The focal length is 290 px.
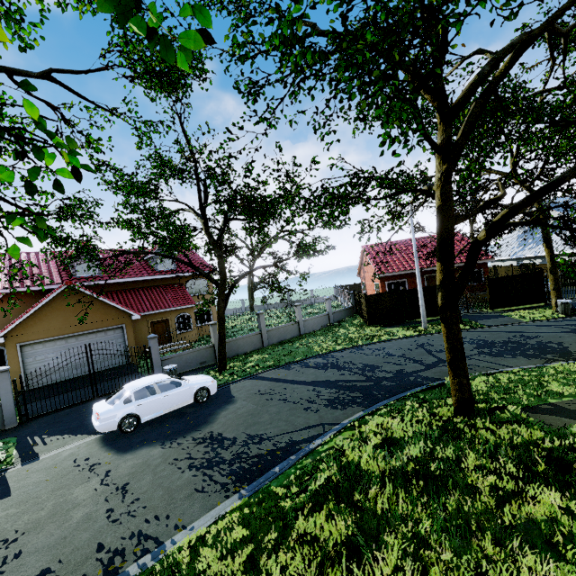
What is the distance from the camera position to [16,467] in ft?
29.3

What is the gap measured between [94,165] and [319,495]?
14.4 meters

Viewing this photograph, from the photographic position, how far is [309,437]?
830 cm

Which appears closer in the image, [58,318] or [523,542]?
[523,542]

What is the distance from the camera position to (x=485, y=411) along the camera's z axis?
7773mm

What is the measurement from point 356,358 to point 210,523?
35.1 ft

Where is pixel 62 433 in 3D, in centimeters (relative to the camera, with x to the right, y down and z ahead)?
(-843, 544, 1077)

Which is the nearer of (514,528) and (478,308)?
(514,528)

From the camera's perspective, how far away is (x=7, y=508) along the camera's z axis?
7035mm

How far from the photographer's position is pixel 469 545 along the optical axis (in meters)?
4.26

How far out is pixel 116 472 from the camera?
7.85 m

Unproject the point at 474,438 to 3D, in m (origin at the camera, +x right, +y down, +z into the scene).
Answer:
(4.36, 3.52, 6.73)

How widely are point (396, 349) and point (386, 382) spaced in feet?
15.3

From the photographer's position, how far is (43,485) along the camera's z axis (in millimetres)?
7758

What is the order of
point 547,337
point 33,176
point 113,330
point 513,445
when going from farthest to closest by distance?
1. point 113,330
2. point 547,337
3. point 513,445
4. point 33,176

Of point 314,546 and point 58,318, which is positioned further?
point 58,318

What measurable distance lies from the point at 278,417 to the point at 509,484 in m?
6.32

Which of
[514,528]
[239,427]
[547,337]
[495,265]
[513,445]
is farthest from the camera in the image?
[495,265]

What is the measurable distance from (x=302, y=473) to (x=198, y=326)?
2320 centimetres

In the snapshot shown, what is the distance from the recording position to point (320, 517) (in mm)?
5324

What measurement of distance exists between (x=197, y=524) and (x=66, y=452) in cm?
663

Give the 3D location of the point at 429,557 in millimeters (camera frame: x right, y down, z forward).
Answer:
(2140, 4069, 4348)

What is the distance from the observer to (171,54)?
1346 mm
